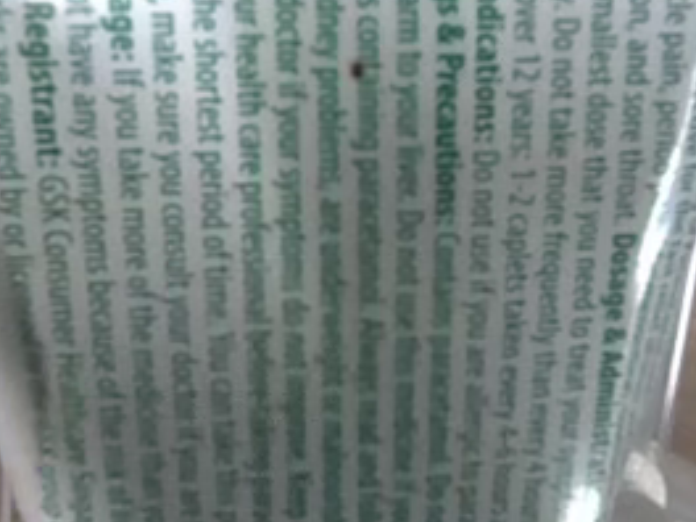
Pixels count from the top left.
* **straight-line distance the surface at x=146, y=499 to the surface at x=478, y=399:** 2.3 centimeters.
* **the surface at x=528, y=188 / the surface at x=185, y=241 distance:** 2.1 centimeters.
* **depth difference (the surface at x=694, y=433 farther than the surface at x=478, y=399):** 25.3 centimeters.
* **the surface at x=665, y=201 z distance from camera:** 5.4 centimeters.
